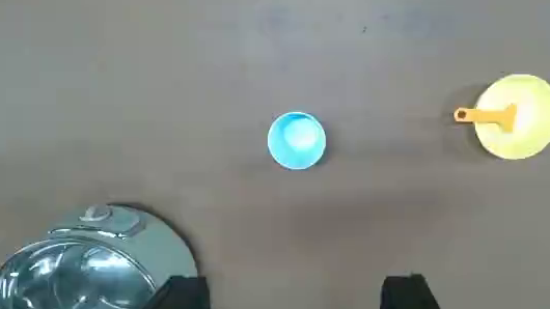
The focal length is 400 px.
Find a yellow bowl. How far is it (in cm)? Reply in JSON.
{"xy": [534, 97], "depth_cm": 57.7}
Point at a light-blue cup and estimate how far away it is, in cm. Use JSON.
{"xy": [297, 138], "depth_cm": 60.3}
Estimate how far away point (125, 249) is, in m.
0.52
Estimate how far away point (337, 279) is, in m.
0.66
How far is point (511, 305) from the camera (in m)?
0.66
